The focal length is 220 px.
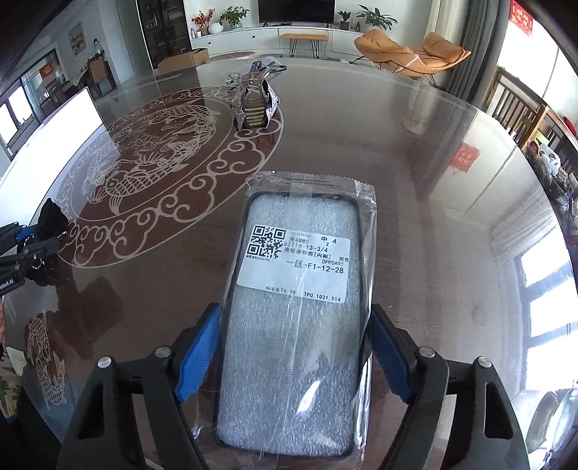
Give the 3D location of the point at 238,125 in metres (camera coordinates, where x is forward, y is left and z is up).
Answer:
(0.212, 0.058, 0.133)

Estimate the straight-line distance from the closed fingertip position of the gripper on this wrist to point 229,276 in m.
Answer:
0.044

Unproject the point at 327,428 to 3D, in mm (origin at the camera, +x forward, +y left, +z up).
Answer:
(85, -18, -92)

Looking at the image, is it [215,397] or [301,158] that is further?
[301,158]

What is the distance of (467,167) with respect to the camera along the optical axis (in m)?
0.200

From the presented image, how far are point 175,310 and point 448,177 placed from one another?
277 mm

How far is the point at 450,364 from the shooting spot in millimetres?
67

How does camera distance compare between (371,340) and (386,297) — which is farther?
(386,297)

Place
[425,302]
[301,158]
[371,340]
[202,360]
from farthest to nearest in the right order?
[301,158] → [425,302] → [371,340] → [202,360]

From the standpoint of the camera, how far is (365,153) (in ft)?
0.641

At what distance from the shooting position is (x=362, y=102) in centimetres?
25.4

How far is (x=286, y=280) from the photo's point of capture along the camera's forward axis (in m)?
0.125

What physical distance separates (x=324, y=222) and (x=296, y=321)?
0.216 feet

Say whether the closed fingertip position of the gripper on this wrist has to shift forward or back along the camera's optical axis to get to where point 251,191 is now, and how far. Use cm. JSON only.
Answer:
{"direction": "forward", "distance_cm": 2.8}

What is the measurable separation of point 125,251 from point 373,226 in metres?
0.192

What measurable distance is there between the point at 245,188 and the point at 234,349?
120mm

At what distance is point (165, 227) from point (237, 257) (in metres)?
0.073

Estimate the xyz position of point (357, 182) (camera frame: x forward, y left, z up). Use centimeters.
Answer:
(16.2, -5.1, 5.1)

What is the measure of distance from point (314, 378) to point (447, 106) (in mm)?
491

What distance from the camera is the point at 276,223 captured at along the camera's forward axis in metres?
0.143

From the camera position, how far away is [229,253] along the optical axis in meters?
0.145

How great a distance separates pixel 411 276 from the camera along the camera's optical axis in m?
0.137

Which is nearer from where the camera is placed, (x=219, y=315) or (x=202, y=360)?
(x=202, y=360)

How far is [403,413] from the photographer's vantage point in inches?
3.76

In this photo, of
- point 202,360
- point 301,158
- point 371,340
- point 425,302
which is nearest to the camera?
point 202,360

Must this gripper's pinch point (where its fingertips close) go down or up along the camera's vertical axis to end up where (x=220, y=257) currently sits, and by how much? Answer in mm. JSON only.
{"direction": "up", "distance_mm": 30}

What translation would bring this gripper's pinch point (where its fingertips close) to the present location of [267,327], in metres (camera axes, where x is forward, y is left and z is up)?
(-0.016, 0.015, -0.006)
